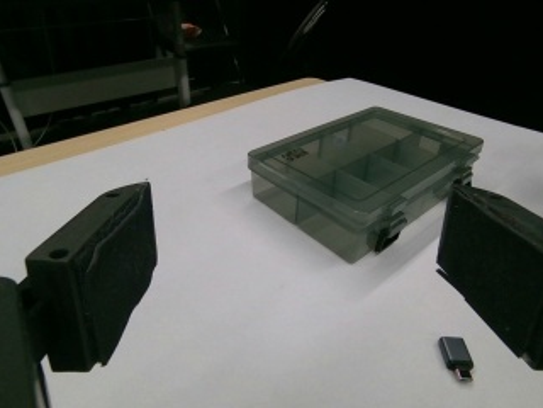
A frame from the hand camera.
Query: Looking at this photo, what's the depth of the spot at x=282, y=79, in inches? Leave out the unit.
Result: 35.8
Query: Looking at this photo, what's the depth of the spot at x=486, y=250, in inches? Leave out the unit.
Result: 3.3
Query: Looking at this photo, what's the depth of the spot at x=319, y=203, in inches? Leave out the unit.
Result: 11.1
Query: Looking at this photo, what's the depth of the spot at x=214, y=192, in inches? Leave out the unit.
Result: 14.3
